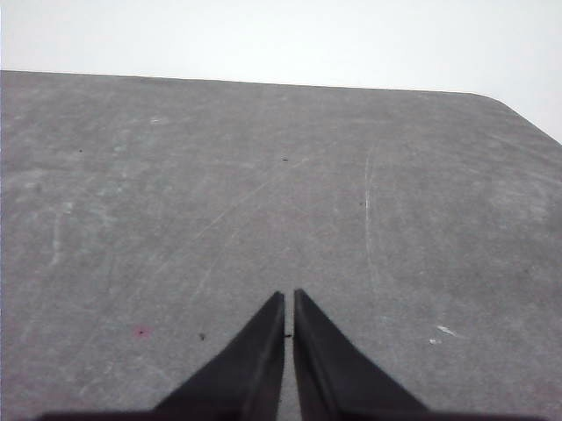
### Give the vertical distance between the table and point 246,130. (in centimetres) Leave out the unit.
0.0

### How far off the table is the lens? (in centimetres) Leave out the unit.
20.5

